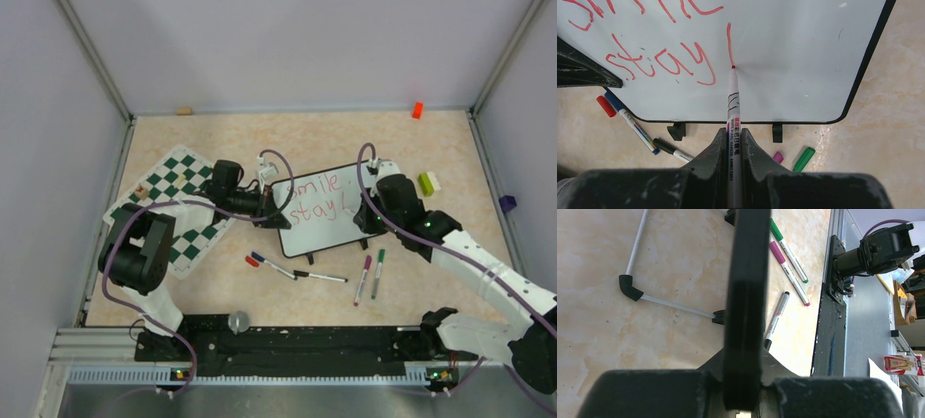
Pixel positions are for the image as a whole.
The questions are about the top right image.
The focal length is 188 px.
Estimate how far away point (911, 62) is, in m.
0.23
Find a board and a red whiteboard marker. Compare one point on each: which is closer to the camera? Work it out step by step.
Board: at (799, 65), depth ≈ 16.8 cm
Red whiteboard marker: at (733, 109), depth ≈ 14.0 cm
Comparison: 14.0 < 16.8
Closer: red whiteboard marker
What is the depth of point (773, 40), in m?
0.15
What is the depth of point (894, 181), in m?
0.24
